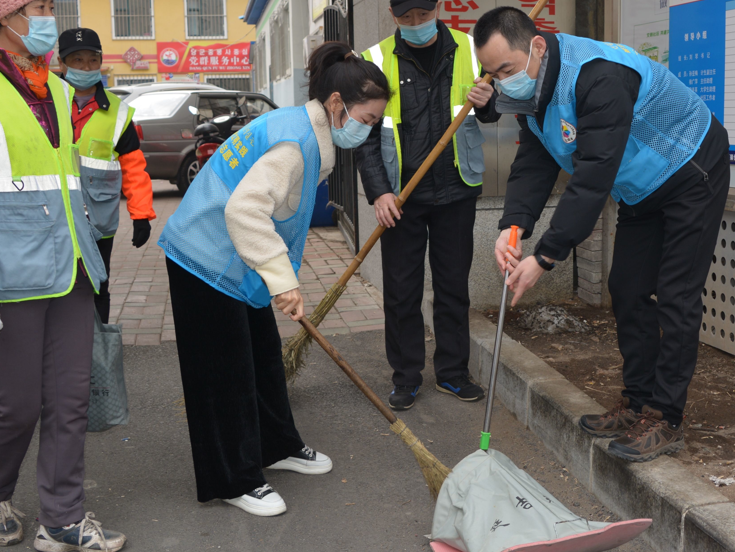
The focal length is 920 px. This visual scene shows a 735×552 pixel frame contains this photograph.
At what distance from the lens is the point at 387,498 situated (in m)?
3.63

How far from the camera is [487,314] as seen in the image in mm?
5848

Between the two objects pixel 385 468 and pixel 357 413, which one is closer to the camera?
pixel 385 468

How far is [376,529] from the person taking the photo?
3362 mm

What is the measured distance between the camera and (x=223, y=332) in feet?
11.2

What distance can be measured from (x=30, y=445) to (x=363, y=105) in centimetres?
224

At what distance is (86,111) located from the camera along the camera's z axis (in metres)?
4.95

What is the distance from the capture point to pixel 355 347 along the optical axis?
584 cm

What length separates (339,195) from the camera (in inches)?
412

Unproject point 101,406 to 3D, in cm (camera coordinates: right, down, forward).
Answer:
(-116, 57, 420)

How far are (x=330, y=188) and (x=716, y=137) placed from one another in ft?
26.4

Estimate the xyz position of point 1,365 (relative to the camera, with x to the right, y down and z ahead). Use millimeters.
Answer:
(-1169, 288, 3105)

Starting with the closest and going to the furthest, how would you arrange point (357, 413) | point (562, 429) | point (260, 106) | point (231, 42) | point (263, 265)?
point (263, 265) → point (562, 429) → point (357, 413) → point (260, 106) → point (231, 42)

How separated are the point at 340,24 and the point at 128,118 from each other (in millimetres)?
3732

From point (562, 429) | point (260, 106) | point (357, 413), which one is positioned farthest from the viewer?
point (260, 106)

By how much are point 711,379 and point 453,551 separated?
1.96 meters

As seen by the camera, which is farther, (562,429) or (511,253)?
(562,429)

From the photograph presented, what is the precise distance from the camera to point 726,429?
145 inches

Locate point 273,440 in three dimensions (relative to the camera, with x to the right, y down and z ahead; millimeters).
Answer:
(-380, 673, 3845)

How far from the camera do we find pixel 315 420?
4.63 metres

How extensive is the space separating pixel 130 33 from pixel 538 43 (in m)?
40.4

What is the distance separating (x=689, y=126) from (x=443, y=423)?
189cm

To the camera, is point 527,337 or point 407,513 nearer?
point 407,513
